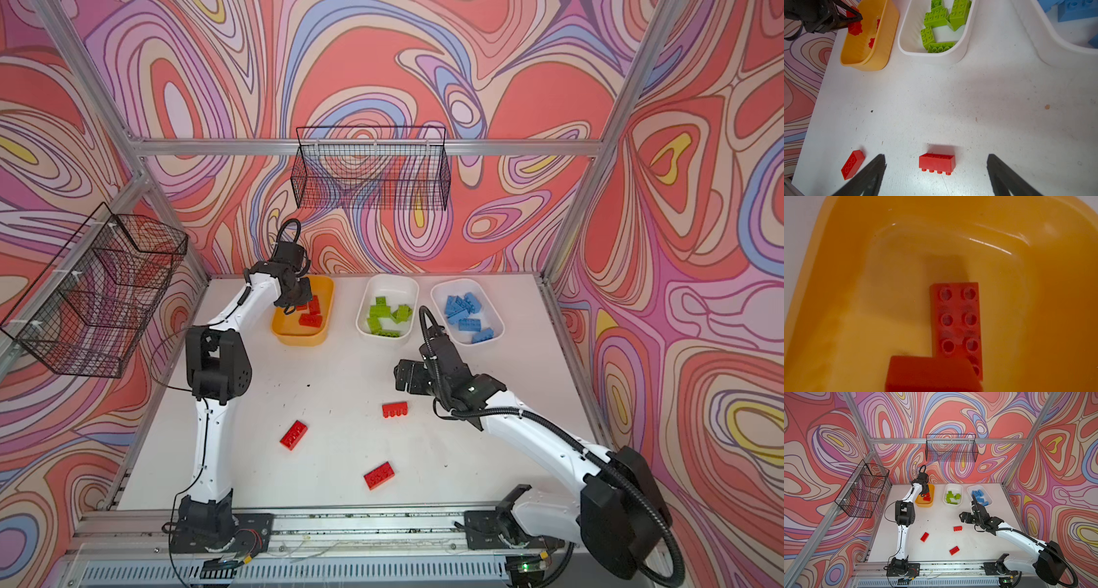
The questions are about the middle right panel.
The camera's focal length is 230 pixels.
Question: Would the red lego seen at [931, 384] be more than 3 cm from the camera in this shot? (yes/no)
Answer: Yes.

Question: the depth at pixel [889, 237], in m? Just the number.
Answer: 0.172

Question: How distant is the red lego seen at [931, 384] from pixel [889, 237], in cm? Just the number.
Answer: 12.3

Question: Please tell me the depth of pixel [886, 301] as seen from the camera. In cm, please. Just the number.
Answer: 17.3

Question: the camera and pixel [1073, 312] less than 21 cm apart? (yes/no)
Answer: Yes.

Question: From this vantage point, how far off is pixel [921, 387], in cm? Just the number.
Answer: 7.5

